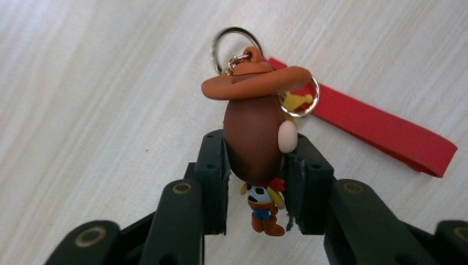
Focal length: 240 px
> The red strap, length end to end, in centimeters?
7.1 centimeters
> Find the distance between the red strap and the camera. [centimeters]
12.0 centimeters
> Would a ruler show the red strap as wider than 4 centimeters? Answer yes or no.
no
